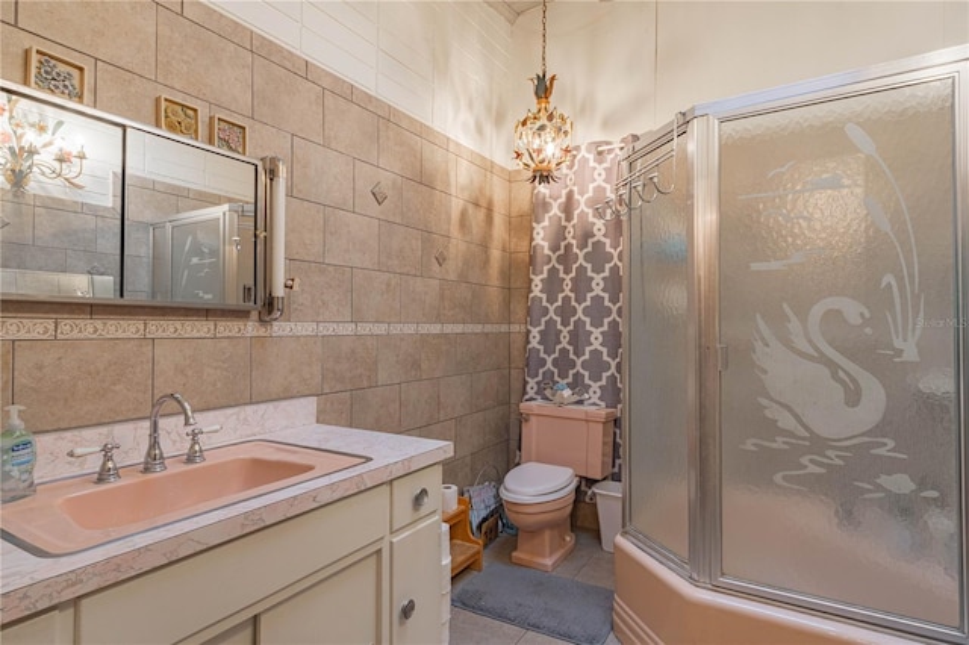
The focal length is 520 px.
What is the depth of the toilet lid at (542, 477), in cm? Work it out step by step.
Opposite edges: (504, 478), (575, 477)
True size ≈ 36.6 cm
Apparent size = √((575 − 504)² + (478 − 477)²) = 71 px
Depth = focal length × true size / apparent size = 520 × 36.6 / 71 = 268.1 cm
